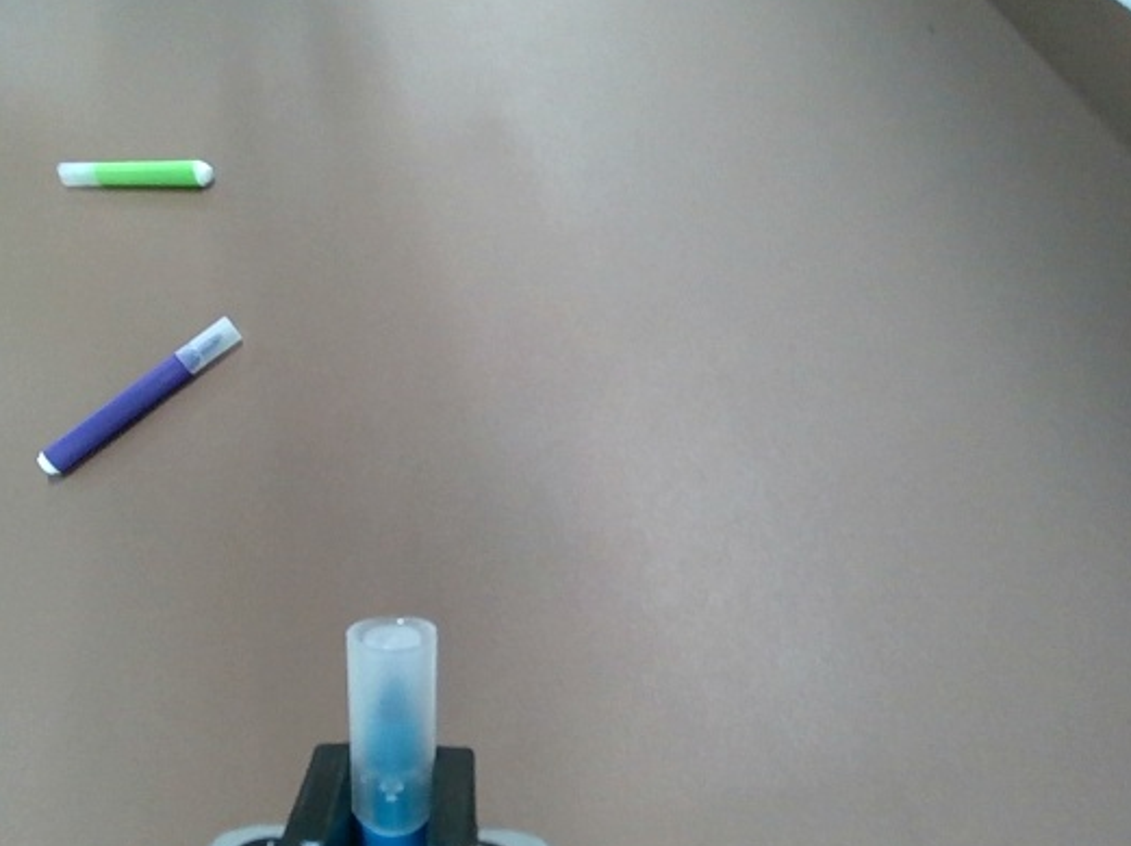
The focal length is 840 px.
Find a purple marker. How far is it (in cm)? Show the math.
Pixel: (220, 339)
Edges: (43, 470), (234, 328)
Size in the image = sqrt((234 - 43)^2 + (470 - 328)^2) = 238 px
Real size ≈ 13.1 cm
Distance = focal length * real size / size in the image = 840 * 13.1 / 238 = 46.2 cm
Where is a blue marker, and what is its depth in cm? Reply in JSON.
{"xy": [389, 649], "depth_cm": 14.7}
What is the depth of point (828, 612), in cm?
31.3
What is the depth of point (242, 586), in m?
0.397
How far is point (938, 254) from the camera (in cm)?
37.1
